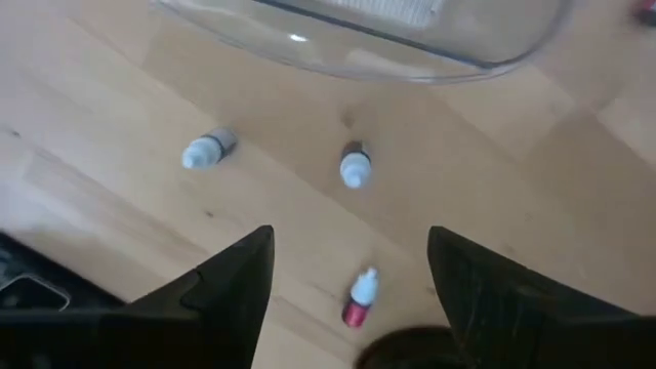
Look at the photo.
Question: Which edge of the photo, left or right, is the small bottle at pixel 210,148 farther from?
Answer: Right.

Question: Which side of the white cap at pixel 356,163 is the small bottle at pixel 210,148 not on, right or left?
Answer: Right.

